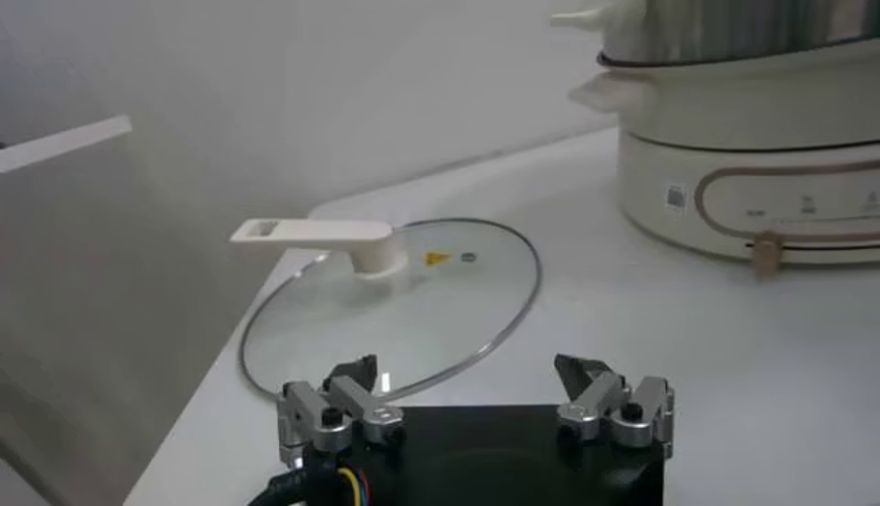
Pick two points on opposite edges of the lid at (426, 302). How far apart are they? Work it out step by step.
Real size ≈ 27.2 cm
Edge pixels: (242, 369), (540, 262)
Size in the image = √((540 - 242)² + (369 - 262)²) = 317 px
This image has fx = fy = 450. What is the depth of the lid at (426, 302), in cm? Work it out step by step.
Distance = focal length × real size / size in the image = 450 × 27.2 / 317 = 38.6 cm
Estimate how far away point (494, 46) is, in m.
0.645
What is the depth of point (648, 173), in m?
0.355
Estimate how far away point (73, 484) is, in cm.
106.8
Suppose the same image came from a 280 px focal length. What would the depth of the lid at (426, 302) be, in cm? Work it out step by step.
Distance = focal length × real size / size in the image = 280 × 27.2 / 317 = 24.0 cm
